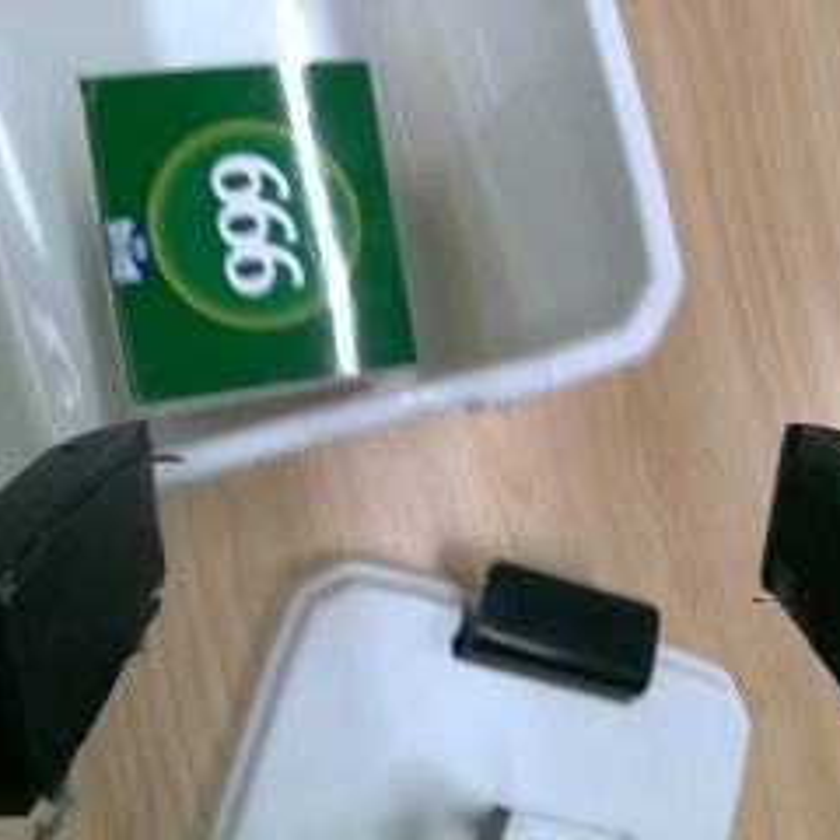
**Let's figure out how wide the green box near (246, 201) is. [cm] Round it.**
Roughly 7 centimetres.

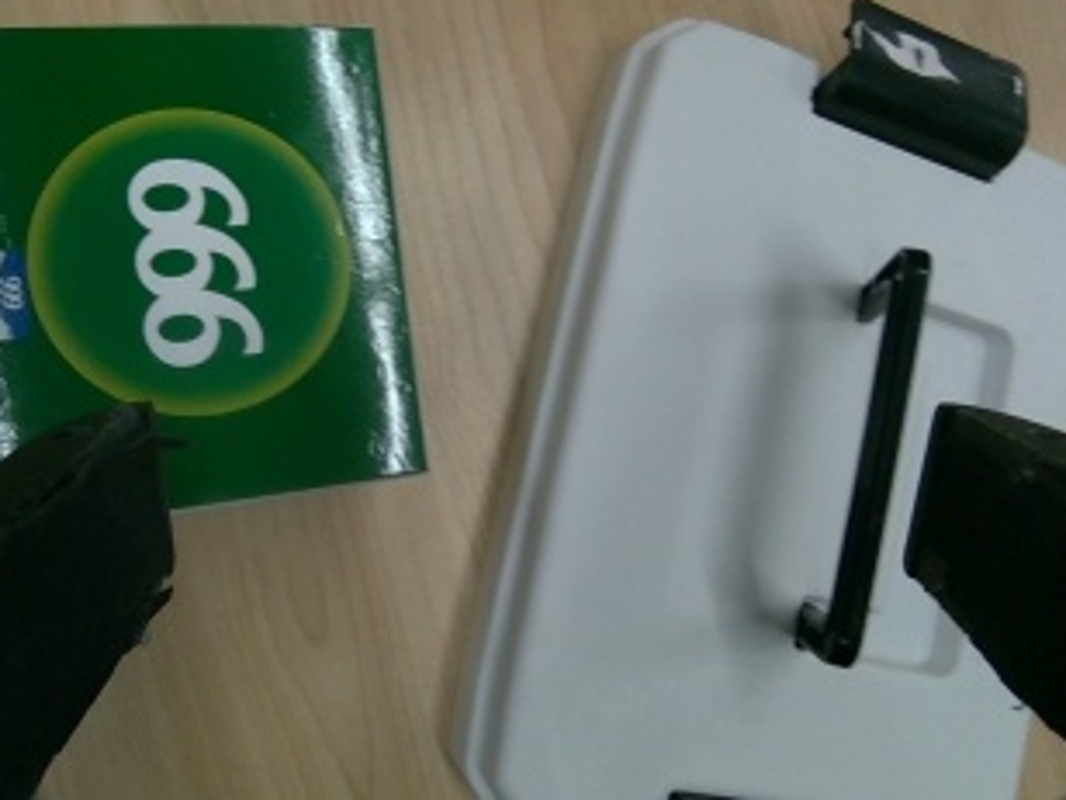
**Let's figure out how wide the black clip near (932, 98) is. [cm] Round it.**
Roughly 3 centimetres.

